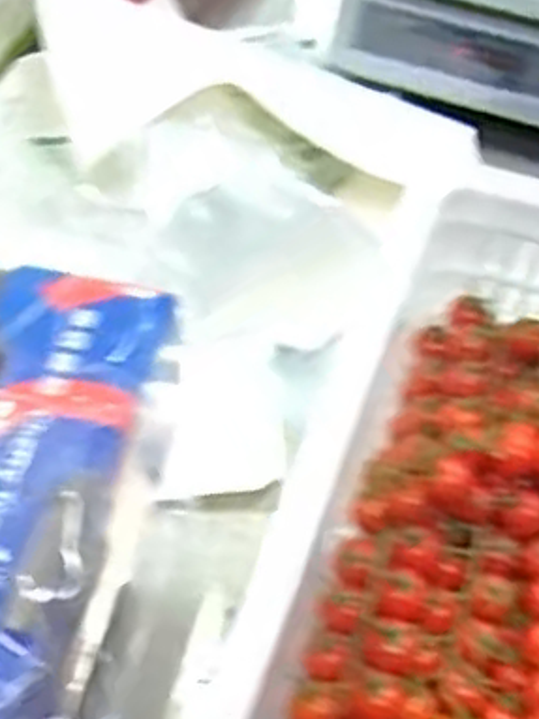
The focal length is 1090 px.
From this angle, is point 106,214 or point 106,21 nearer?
point 106,214

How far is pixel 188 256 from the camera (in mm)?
763

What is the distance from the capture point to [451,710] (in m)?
0.562

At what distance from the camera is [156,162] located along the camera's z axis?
2.456ft

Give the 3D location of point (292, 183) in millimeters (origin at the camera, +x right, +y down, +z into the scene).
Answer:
(16, -123, 756)

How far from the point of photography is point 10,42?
0.937 metres

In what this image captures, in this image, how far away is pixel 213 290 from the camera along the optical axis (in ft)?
2.549

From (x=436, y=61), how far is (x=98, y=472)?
599 mm

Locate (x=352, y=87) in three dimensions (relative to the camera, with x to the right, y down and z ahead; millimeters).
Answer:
(72, -237, 946)

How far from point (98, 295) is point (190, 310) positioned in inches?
9.85

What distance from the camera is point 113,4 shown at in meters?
0.976

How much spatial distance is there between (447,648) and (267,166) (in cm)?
35.0

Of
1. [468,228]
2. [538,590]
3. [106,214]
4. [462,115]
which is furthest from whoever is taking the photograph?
[462,115]

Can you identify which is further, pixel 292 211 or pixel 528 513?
pixel 292 211

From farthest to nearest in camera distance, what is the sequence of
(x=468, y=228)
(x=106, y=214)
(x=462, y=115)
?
(x=462, y=115) → (x=106, y=214) → (x=468, y=228)

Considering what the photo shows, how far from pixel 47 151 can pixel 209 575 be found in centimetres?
37.9

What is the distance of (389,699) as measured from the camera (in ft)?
1.771

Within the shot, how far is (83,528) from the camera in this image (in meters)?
0.453

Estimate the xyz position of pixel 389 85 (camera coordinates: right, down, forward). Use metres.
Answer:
(0.104, -0.237, 0.938)

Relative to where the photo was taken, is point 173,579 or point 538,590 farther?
point 173,579

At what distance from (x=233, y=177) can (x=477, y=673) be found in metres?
0.365

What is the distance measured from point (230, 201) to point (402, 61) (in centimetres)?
26.4

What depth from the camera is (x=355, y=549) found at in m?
0.588
